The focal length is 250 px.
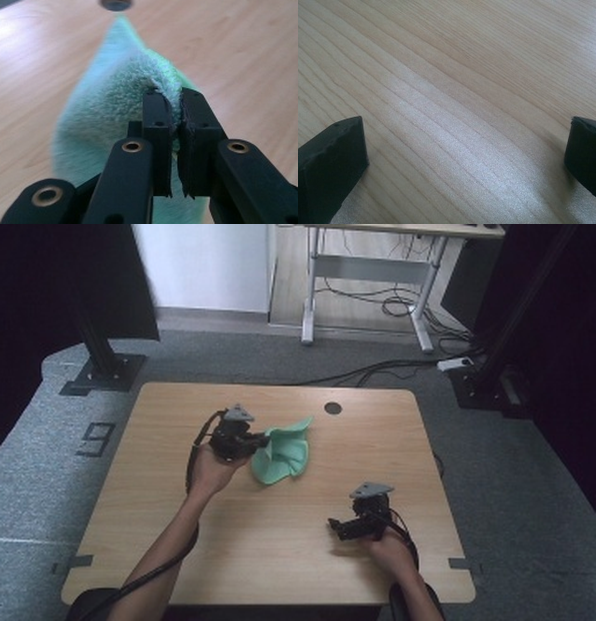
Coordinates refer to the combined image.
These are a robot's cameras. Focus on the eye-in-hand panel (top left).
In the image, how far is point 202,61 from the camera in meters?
0.307

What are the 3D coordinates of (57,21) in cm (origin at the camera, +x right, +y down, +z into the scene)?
(-11.8, -11.7, 32.7)

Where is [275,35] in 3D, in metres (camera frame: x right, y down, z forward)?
(0.178, -0.108, 0.348)

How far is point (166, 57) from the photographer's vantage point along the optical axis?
0.306 metres

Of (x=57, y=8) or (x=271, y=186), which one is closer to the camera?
(x=271, y=186)

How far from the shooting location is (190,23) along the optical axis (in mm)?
347

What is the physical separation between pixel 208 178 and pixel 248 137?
0.184 m

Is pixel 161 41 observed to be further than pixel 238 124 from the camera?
Yes

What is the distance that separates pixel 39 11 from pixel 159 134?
323 mm

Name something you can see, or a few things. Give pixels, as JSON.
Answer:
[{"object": "cloth", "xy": [106, 107]}]

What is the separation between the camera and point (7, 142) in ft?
0.754

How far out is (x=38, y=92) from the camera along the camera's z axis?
263 millimetres

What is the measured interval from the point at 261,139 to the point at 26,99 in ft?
0.794

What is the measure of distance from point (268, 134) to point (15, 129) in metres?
0.249

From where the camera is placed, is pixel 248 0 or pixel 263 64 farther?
pixel 248 0

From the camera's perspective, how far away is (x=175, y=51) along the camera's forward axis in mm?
314

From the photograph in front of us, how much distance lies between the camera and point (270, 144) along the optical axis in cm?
25.0

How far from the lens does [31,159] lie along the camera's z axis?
22.2 centimetres
